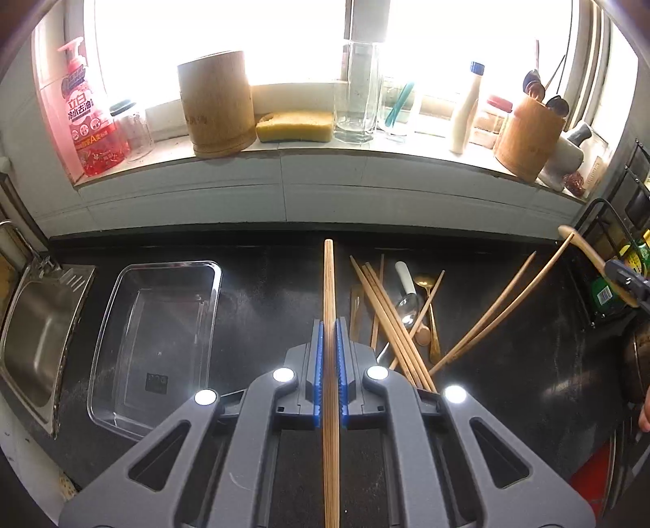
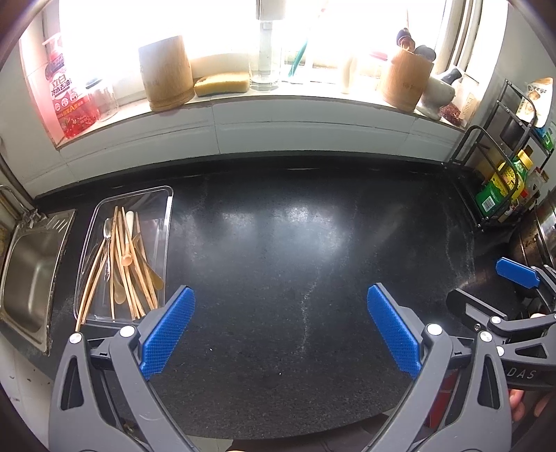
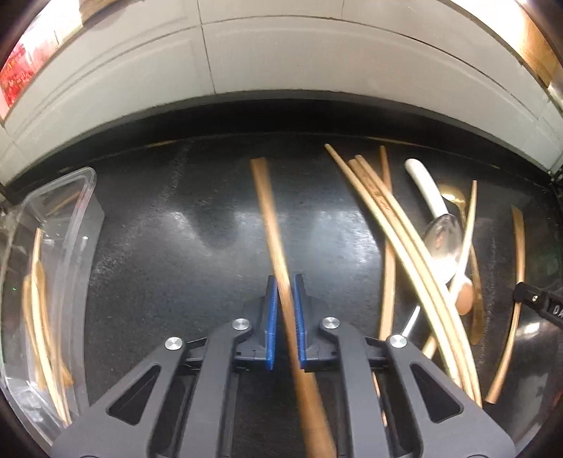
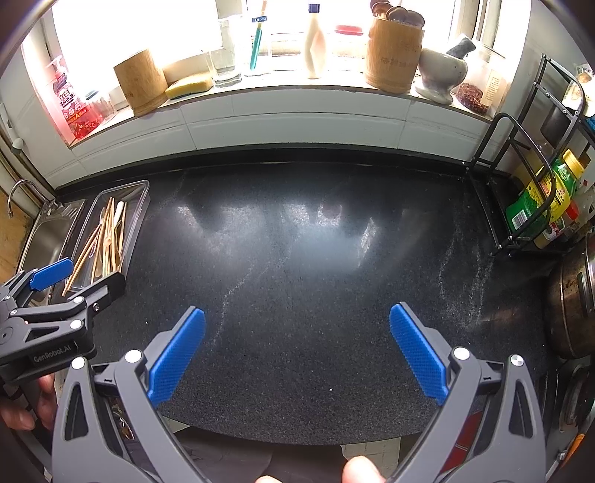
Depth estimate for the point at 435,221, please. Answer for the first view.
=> 38.8 centimeters
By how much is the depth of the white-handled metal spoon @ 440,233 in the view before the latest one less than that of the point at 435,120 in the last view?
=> 21.2 centimeters
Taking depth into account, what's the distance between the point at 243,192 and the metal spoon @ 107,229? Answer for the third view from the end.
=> 30.3 centimeters
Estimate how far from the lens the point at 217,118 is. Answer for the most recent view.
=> 37.5 centimeters
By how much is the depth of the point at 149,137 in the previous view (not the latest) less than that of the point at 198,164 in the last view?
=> 27.4 centimeters
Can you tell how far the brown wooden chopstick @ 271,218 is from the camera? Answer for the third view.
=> 14.9 centimeters
